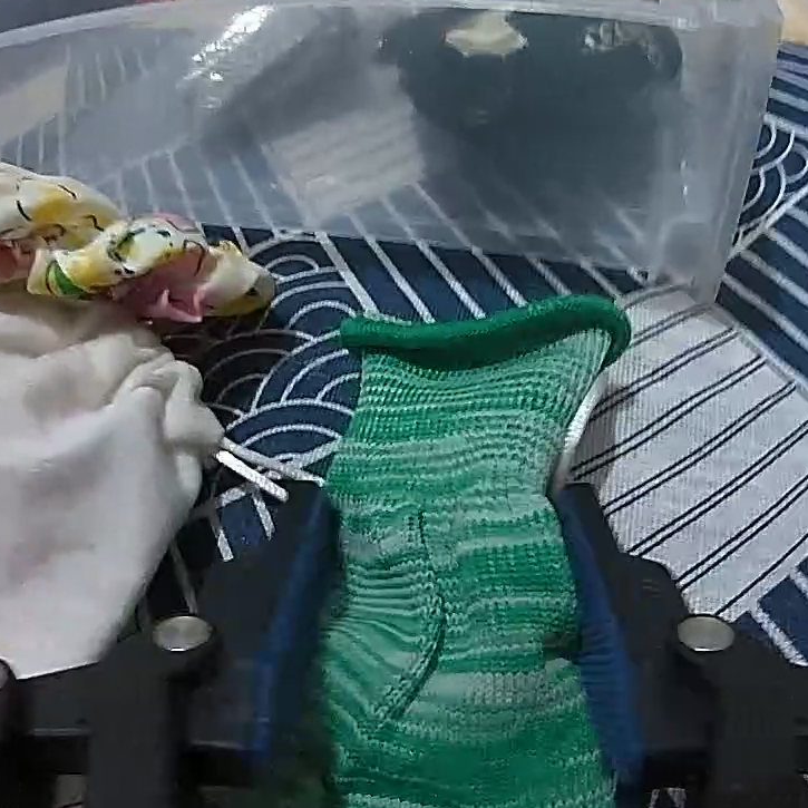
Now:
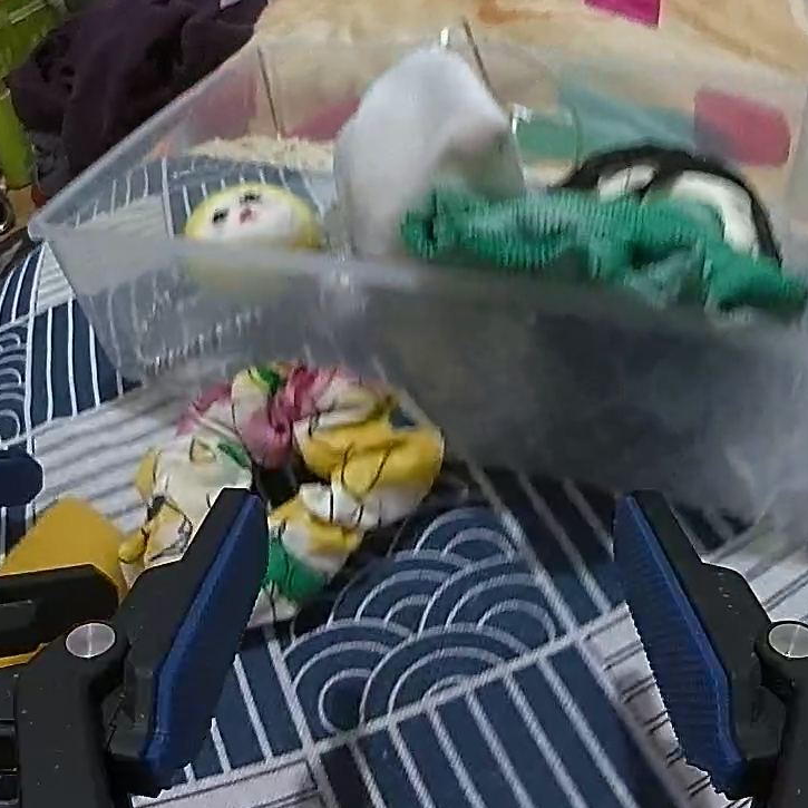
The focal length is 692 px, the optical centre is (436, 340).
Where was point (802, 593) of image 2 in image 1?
[714, 356]
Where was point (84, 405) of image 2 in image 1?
out of view
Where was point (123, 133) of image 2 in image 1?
hidden
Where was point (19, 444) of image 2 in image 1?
out of view
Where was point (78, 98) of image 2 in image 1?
hidden
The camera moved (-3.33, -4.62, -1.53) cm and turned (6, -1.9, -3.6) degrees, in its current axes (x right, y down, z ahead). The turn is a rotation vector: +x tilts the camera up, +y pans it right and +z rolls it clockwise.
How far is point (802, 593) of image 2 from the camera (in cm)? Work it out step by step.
In image 1: (714, 356)
Lens distortion: too large to triangulate
Estimated depth ≈ 15.9 cm
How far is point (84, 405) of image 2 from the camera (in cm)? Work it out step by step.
In image 1: out of view, so can't triangulate
Estimated depth ≈ 23.6 cm
